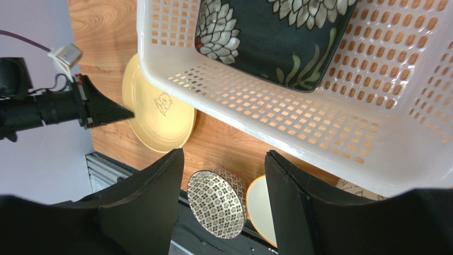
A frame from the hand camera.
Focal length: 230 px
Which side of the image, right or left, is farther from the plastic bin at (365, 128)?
Left.
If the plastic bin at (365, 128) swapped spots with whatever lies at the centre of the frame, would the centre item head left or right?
Right.
